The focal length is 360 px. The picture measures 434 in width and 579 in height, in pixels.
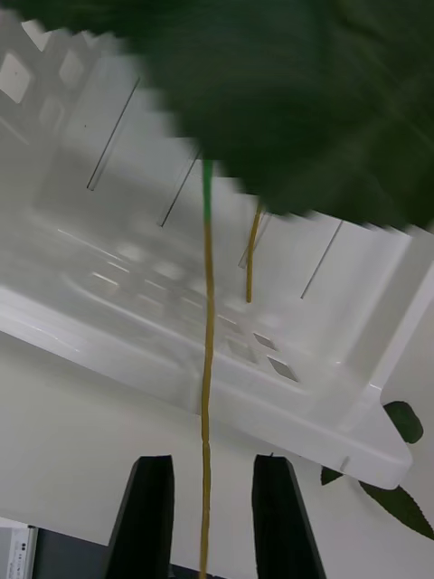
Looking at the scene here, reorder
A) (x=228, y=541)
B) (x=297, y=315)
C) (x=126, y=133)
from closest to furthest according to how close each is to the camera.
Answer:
(x=126, y=133)
(x=297, y=315)
(x=228, y=541)

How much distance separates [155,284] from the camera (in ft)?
0.711

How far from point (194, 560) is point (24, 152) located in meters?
0.316

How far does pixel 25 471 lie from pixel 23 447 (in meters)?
0.019

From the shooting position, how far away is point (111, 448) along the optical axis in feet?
0.843

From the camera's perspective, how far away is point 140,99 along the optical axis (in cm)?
21.6

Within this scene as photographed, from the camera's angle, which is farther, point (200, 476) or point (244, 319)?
point (200, 476)

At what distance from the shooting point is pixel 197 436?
0.869 feet

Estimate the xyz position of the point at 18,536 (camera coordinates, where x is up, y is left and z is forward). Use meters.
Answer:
(-0.178, 0.142, 0.253)

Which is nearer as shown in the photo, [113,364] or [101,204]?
[113,364]

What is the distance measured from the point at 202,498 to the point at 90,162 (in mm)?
256

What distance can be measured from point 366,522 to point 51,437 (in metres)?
0.266

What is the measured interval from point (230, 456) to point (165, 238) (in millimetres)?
172

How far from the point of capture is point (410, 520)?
25.1 cm

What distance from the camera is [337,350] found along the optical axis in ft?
0.850

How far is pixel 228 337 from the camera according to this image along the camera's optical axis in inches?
7.50

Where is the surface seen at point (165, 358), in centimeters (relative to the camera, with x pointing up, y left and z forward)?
(-2.6, 1.8, 13.3)

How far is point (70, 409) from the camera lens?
249 mm

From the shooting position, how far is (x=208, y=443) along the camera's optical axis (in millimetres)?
258

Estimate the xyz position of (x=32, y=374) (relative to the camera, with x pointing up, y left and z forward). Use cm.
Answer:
(-5.8, 12.5, 24.2)

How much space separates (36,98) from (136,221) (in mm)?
83

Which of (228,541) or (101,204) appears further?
(228,541)

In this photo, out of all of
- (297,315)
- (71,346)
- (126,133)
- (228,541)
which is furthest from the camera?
(228,541)
